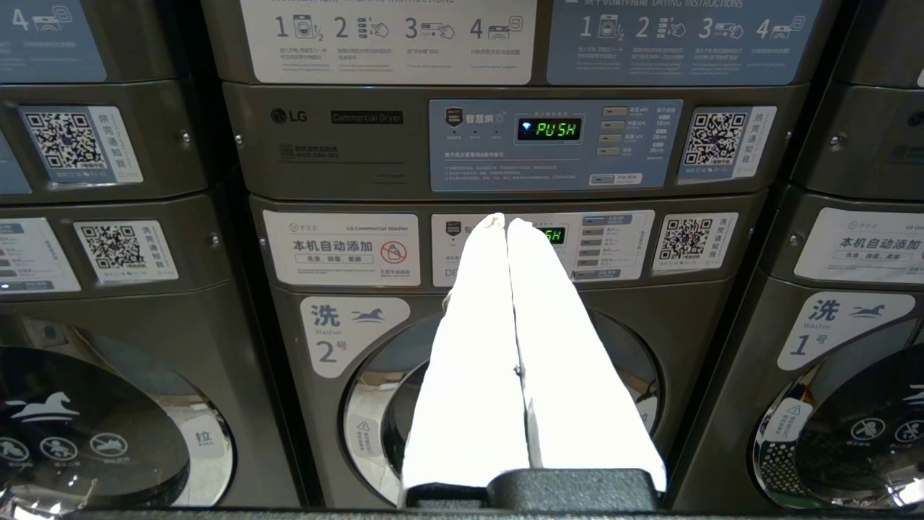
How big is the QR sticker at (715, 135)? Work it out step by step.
Actual size ≈ 6.2 cm
Opposite edges: (714, 165), (716, 113)
Size in the image = √((716 − 714)² + (165 − 113)²) = 52 px
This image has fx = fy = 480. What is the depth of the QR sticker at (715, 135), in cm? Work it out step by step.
Distance from the camera = focal length × actual size / size in the image = 480 × 6.2 / 52 = 57.2 cm
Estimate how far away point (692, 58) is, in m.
0.499
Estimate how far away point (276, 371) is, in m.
0.778
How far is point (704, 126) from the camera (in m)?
0.543
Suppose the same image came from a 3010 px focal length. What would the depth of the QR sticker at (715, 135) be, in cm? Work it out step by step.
Distance from the camera = focal length × actual size / size in the image = 3010 × 6.2 / 52 = 358.9 cm
